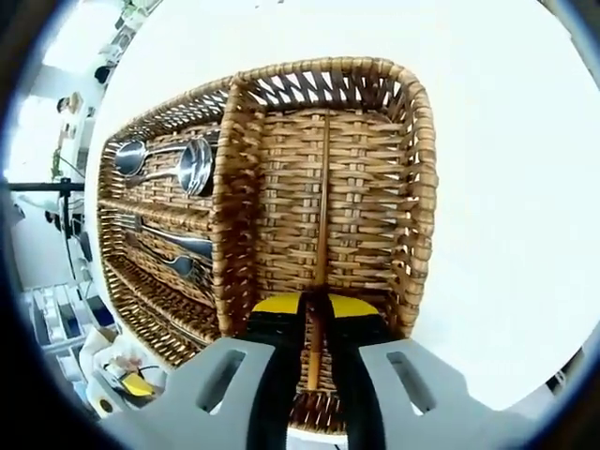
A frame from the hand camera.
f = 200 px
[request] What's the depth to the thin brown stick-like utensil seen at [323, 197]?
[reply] 11.2 cm
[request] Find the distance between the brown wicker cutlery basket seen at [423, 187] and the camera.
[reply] 6.5 cm
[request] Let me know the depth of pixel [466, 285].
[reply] 10.4 cm
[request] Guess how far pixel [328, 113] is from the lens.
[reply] 11.1 cm
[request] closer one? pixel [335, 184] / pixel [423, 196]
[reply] pixel [423, 196]
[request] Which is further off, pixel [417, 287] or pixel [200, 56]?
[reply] pixel [200, 56]
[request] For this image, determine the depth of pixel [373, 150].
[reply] 10.7 cm
